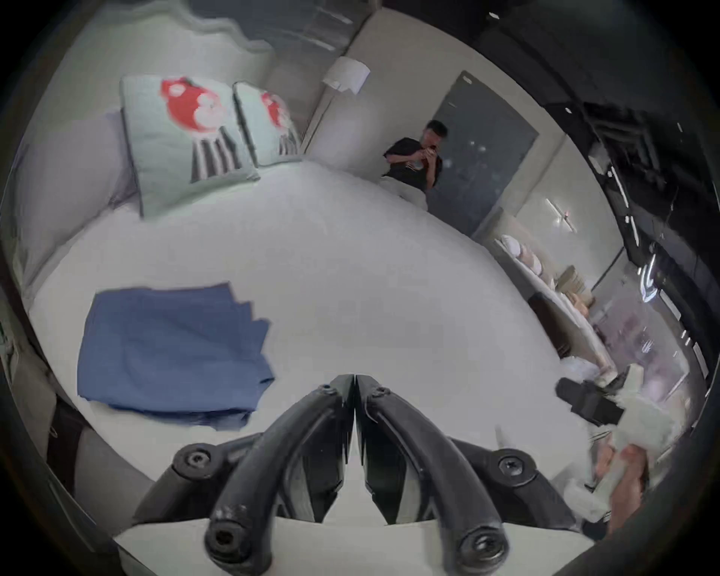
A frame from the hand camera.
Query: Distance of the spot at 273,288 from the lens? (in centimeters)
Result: Roughly 31.9 cm.
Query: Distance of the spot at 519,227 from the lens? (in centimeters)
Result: Roughly 263.3 cm.
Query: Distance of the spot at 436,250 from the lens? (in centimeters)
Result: Roughly 80.4 cm.
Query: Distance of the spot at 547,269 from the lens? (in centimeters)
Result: Roughly 267.1 cm.
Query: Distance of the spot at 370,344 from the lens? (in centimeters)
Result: Roughly 32.4 cm.
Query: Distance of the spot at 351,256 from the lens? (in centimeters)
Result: Roughly 48.8 cm.
